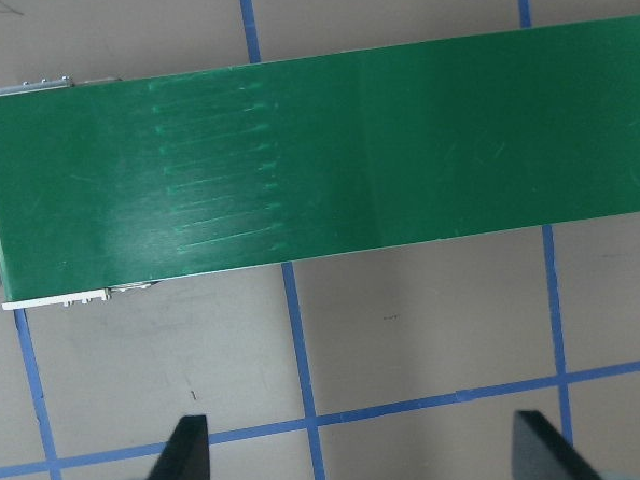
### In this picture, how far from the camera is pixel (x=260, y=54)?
43.2 cm.

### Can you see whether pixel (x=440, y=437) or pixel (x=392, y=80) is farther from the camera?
Pixel (x=440, y=437).

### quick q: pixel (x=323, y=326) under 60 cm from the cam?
Yes.

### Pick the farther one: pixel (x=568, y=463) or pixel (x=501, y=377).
Pixel (x=501, y=377).

